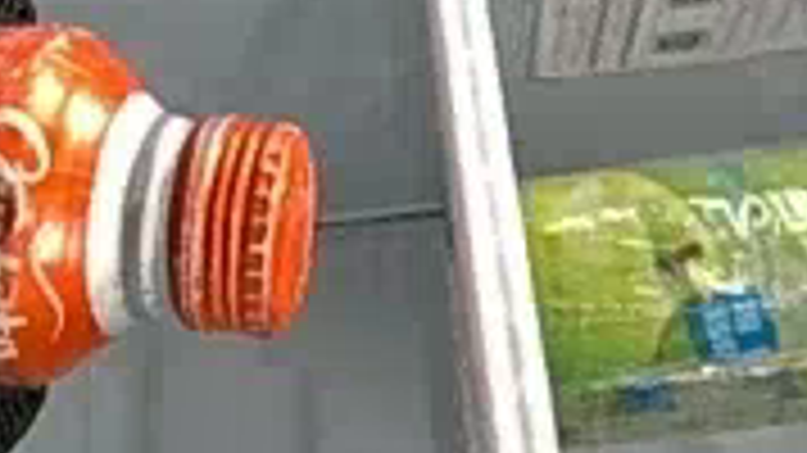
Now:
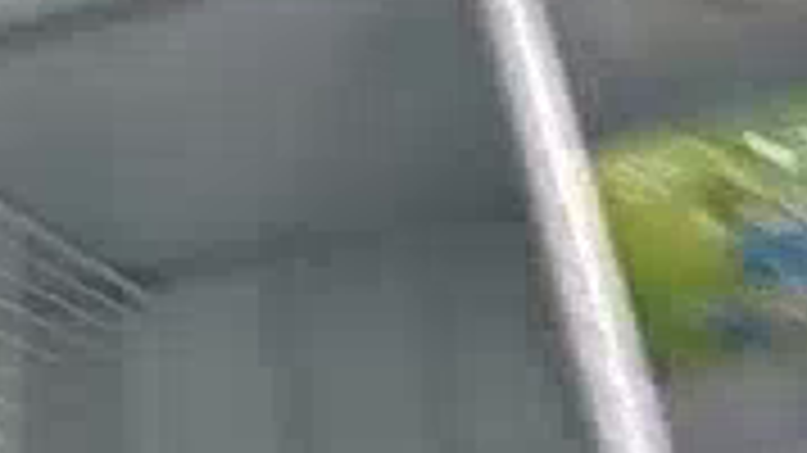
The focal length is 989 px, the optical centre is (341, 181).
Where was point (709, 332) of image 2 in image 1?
[621, 402]
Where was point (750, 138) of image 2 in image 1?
[706, 189]
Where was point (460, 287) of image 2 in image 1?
[353, 316]
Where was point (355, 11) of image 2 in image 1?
out of view
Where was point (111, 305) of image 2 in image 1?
out of view
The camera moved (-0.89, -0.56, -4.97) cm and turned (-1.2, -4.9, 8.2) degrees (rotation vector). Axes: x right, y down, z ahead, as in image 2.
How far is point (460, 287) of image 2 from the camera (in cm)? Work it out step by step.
Match in image 1: (353, 316)
Lens distortion: small
With the camera's turn undone = (353, 316) rotated by (1.2, 4.9, -8.2) degrees = (455, 287)
Parallax in x = 455 - 460 = -5 px, too small to triangulate
Depth by eye ≈ 63.9 cm
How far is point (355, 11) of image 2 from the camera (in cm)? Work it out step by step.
Match in image 1: out of view, so can't triangulate
Depth by eye ≈ 42.6 cm
